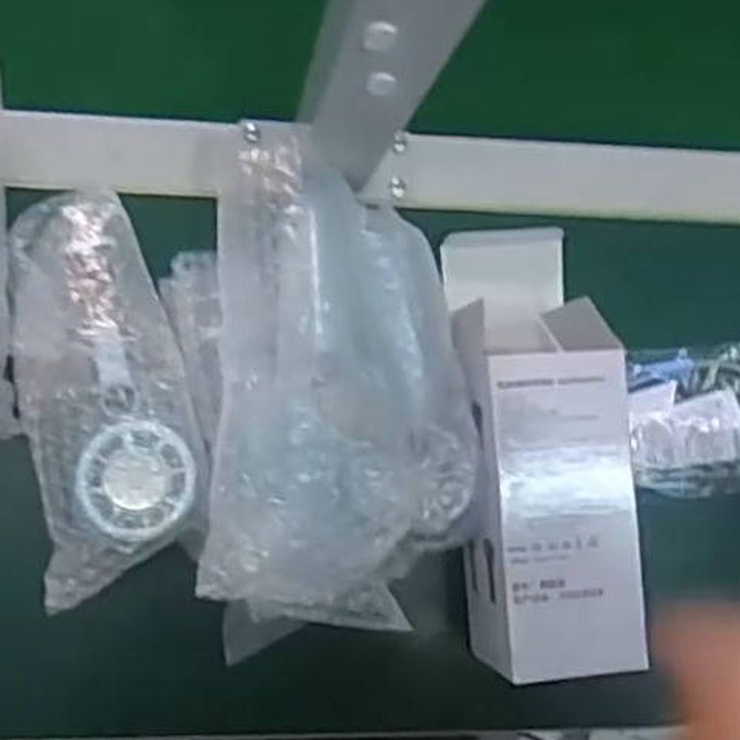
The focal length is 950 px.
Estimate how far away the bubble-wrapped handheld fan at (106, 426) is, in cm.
47.8
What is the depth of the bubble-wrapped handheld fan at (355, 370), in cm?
45.4
